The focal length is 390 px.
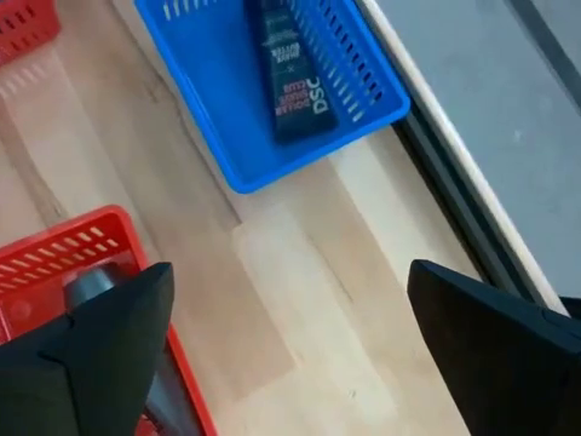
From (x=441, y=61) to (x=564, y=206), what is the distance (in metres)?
0.56

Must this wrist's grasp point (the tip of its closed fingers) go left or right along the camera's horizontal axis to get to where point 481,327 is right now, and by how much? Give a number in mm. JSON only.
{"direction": "right", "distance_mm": 35}

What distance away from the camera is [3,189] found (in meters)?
0.23

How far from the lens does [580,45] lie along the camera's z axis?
130.5 centimetres

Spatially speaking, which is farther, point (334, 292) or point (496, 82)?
point (496, 82)

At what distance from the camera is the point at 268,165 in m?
0.26

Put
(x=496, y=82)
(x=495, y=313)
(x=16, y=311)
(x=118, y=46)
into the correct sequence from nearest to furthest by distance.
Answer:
(x=495, y=313), (x=16, y=311), (x=118, y=46), (x=496, y=82)

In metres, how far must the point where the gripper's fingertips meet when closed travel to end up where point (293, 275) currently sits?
0.15

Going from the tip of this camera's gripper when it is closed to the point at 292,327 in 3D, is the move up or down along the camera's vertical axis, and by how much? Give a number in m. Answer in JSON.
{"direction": "down", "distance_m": 0.052}

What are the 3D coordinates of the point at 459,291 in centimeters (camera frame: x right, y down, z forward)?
(3.6, 1.6, 8.8)

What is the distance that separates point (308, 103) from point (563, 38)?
1433 mm

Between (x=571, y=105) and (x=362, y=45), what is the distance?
4.401 feet

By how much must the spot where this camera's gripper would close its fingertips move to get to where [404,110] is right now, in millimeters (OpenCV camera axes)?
(59, -76, 108)

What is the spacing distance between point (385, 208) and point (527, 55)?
129.0 centimetres

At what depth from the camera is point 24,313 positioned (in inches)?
8.89

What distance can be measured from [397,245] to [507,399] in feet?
0.66

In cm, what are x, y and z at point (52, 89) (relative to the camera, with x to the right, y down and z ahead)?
(-15.8, -8.5, 24.8)

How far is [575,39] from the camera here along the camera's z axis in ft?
4.29

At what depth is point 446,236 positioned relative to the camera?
0.922 ft

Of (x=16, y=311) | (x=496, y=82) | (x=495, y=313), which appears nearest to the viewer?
(x=495, y=313)

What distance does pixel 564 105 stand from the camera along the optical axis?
1258 millimetres

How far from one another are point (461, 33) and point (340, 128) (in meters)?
1.20

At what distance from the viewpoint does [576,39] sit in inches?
51.51

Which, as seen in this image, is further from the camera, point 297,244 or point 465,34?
point 465,34

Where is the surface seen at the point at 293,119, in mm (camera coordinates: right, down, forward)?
(1, -64, 258)

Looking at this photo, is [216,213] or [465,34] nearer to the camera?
[216,213]

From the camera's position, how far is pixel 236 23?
0.27 m
